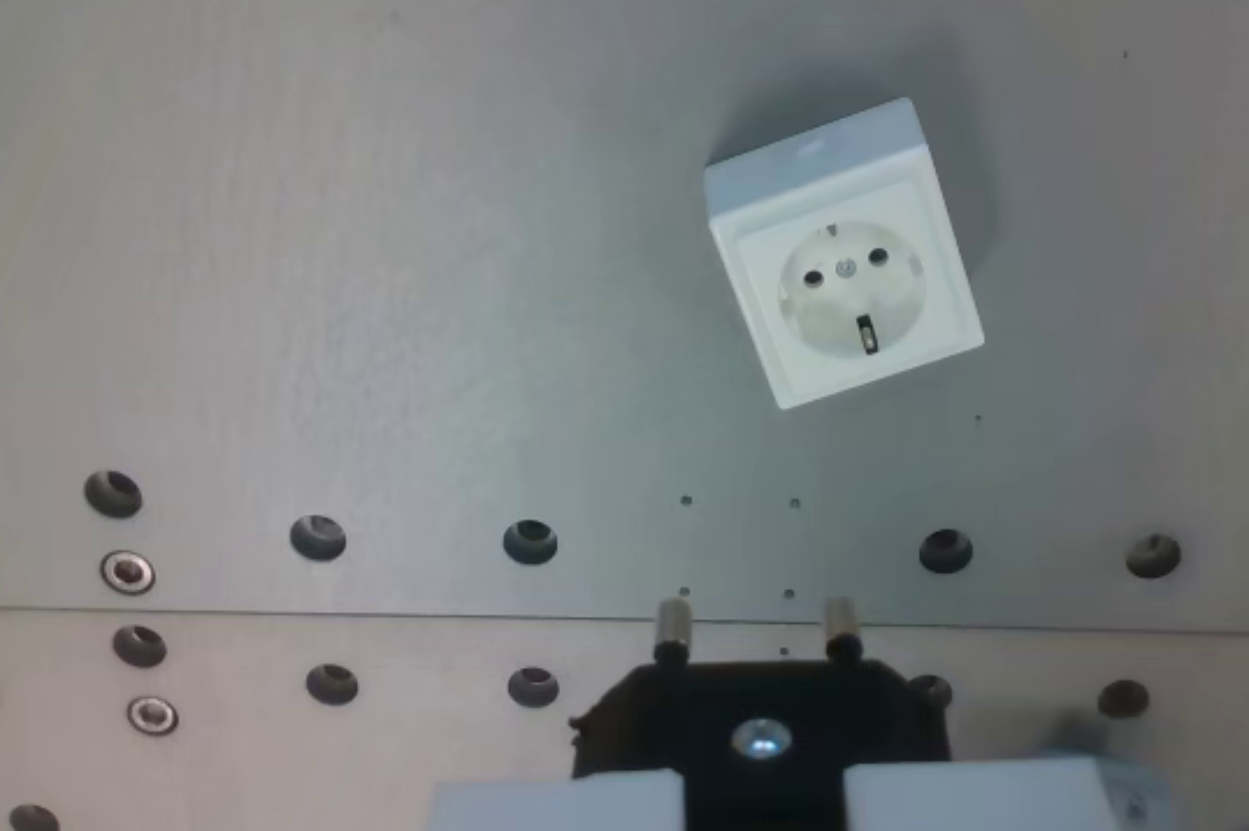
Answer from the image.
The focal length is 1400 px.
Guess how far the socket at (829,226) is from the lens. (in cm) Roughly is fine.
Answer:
About 37 centimetres.
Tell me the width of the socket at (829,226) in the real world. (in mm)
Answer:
Maybe 59 millimetres.
